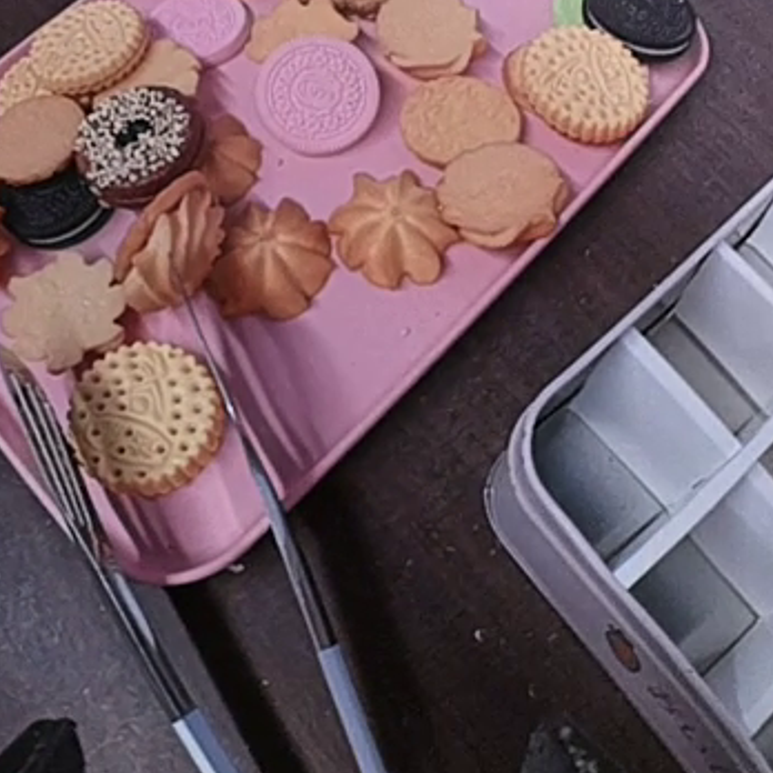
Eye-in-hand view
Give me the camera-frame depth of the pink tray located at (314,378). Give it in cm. about 22.8 centimeters
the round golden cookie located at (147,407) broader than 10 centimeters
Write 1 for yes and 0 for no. 0
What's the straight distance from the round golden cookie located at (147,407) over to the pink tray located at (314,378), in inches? about 2.0 inches
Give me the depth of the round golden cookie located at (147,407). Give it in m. about 0.220 meters
